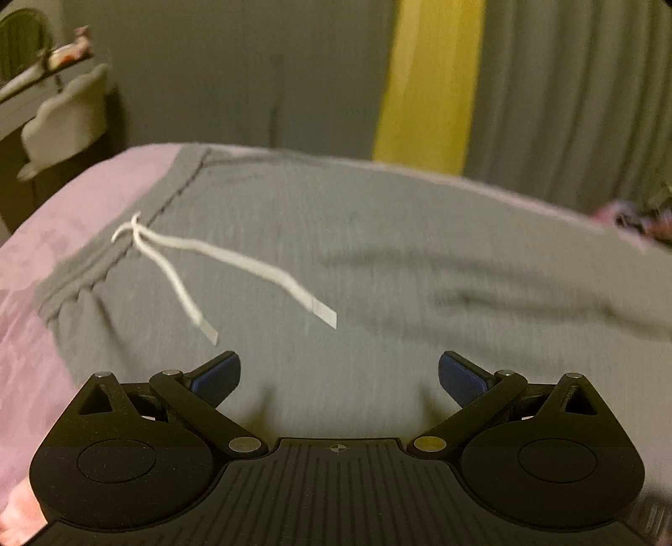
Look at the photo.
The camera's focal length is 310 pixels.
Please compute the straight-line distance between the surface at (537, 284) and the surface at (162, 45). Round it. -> A string stretched from the surface at (537, 284) to the surface at (162, 45) would measure 148 centimeters.
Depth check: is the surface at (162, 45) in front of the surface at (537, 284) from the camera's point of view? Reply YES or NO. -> NO.
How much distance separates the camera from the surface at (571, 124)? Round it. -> The camera is separated from the surface at (571, 124) by 87 centimeters.
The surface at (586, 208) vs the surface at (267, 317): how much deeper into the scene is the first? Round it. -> The range offset of the surface at (586, 208) beyond the surface at (267, 317) is 82 centimeters.
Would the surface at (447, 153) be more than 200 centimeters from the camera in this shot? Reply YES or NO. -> NO.
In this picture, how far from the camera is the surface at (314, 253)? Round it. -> The distance from the camera to the surface at (314, 253) is 29 centimeters.
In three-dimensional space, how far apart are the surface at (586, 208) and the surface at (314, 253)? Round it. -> Going straight from the surface at (586, 208) to the surface at (314, 253) covers 141 centimeters.
